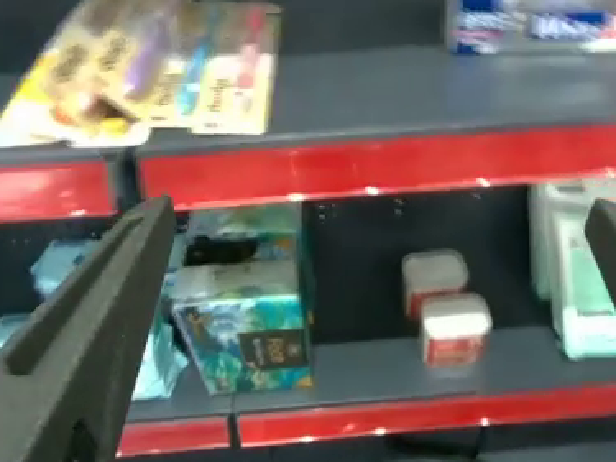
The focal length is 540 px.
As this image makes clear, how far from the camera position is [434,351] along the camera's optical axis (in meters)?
0.654

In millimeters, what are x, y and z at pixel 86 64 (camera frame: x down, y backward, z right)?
(-118, -398, -157)

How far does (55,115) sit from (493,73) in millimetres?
325

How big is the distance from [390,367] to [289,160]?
0.415 meters

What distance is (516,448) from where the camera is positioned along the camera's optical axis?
990mm

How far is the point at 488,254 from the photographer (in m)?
0.797

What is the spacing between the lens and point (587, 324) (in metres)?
0.668

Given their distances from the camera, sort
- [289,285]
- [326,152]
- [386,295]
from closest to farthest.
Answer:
[326,152] → [289,285] → [386,295]

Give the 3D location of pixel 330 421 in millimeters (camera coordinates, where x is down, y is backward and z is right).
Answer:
(239, -668, 30)

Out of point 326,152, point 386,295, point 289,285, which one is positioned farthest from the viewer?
point 386,295

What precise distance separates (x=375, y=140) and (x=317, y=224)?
0.411m

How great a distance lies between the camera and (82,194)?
386mm

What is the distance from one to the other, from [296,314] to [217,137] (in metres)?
0.247

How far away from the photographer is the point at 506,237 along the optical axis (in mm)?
797

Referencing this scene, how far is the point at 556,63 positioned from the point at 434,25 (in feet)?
0.420

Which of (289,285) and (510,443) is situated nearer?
(289,285)

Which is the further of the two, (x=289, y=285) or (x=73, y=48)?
(x=289, y=285)

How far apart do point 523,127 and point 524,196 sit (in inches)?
17.60

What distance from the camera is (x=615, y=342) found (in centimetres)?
66.4

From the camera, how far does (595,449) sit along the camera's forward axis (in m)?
0.985

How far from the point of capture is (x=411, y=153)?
0.365 m

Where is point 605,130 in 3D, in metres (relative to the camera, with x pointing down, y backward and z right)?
(-0.068, -0.354, 0.204)
